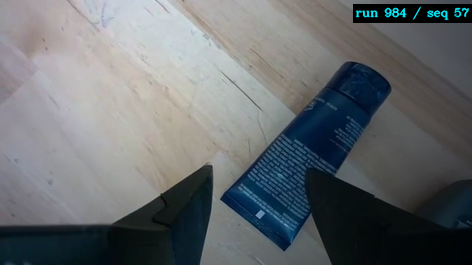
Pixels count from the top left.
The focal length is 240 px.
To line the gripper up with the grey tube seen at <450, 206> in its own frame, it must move twenty-six millimetres down.
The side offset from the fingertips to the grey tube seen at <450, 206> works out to one hundred six millimetres to the right.
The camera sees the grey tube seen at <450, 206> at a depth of one hundred thirty millimetres.
